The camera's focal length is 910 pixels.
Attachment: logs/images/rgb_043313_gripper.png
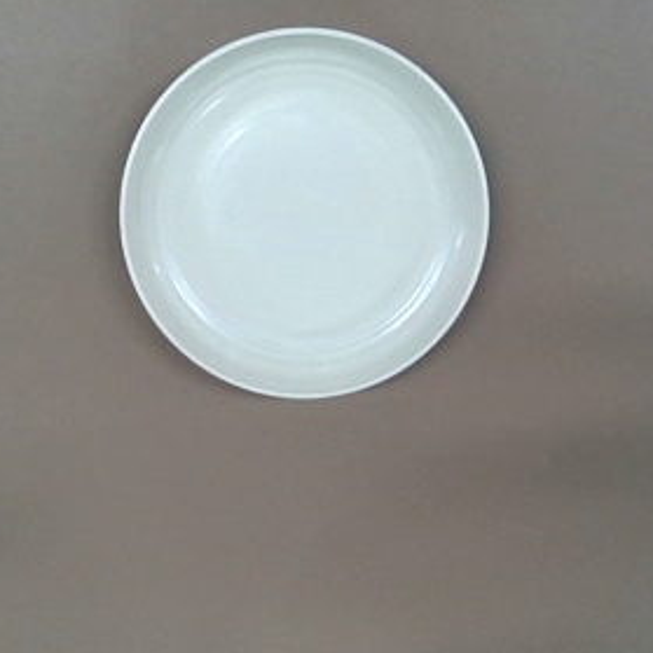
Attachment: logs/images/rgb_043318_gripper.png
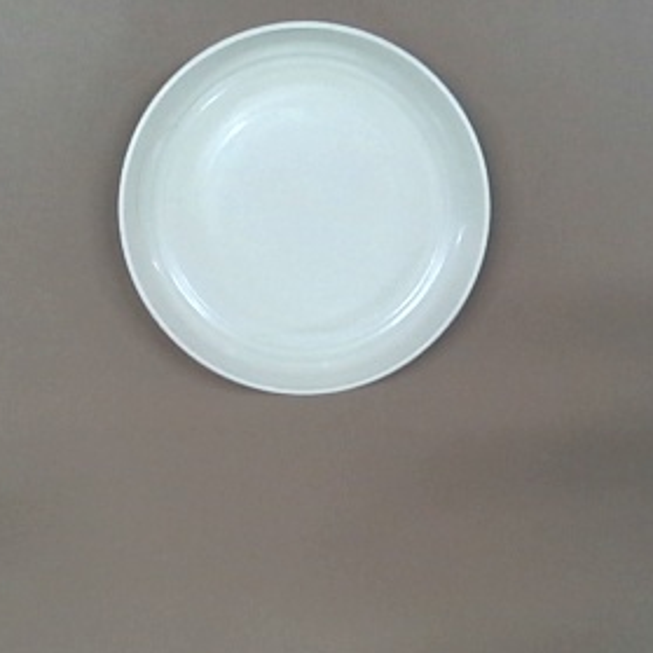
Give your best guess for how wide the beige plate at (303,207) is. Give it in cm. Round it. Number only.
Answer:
20
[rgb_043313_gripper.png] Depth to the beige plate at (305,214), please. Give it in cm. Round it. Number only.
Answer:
51
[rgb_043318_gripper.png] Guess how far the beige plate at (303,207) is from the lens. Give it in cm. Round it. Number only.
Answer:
50
